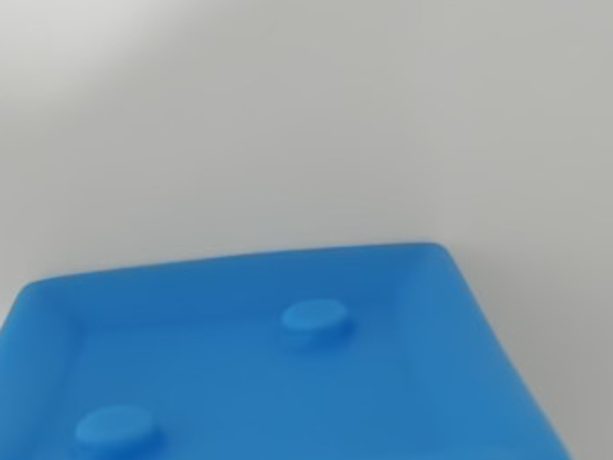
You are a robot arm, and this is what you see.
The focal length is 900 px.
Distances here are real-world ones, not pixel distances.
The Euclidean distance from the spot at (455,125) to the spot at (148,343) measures four centimetres.
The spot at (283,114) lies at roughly eleven centimetres from the camera.
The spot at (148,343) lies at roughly ten centimetres from the camera.
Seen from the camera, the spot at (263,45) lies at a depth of eleven centimetres.
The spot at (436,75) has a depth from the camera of eleven centimetres.
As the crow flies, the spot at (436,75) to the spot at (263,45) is two centimetres.
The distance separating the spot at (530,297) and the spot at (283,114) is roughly four centimetres.
